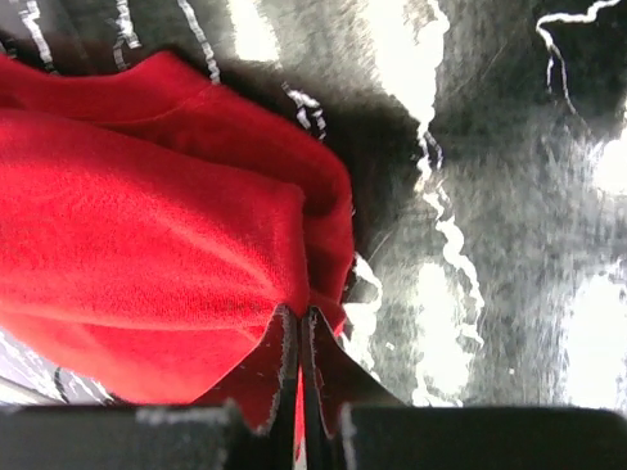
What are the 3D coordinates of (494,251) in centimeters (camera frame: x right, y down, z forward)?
(5.7, 0.5, 15.9)

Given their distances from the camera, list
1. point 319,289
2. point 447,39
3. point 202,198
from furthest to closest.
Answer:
1. point 319,289
2. point 202,198
3. point 447,39

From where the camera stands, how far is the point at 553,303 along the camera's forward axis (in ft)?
0.530

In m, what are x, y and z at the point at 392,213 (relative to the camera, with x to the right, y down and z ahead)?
(0.026, -0.007, 0.168)

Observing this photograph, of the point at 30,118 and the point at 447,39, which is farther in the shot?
the point at 30,118

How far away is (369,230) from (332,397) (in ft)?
0.337

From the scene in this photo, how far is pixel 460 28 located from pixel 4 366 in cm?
64.9

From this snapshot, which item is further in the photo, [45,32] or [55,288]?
[45,32]

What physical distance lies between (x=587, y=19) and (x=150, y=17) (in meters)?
0.125

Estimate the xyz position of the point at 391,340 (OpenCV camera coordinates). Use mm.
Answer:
(33, 45, 212)

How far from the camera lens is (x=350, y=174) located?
165 mm

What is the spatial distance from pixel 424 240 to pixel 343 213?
29 mm

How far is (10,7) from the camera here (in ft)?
0.612

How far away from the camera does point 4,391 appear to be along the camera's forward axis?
69.1 centimetres

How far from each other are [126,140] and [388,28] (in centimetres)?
9.0

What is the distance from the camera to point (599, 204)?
134mm

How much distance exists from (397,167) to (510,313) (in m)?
0.066

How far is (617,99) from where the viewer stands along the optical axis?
0.382 feet

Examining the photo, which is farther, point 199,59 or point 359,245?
point 359,245

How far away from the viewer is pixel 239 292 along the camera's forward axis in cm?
14.6

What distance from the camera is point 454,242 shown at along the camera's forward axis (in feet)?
0.538

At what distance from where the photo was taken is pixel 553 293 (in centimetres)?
15.9

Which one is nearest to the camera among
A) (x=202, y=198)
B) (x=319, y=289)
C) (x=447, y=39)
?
(x=447, y=39)
